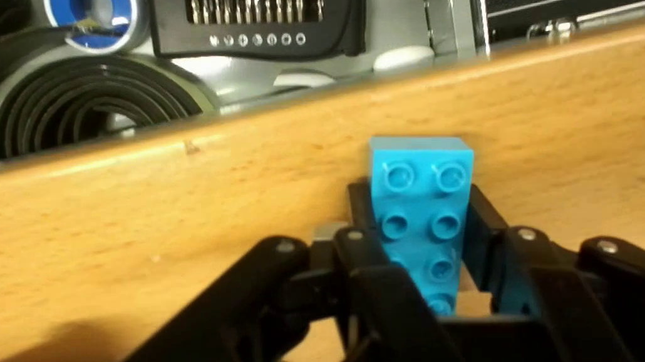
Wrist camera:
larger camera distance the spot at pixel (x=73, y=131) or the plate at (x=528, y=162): Not in view
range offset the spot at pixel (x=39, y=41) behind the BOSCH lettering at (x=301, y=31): Not in view
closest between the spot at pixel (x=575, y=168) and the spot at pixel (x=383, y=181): The spot at pixel (x=383, y=181)
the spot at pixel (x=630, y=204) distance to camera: 19.3 centimetres
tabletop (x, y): (x=212, y=208)
